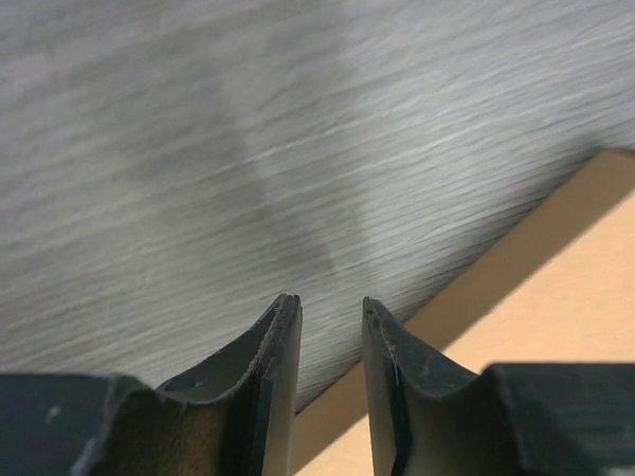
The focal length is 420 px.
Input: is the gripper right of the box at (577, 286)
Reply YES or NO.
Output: NO
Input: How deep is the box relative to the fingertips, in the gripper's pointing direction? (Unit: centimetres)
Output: 0.8 cm
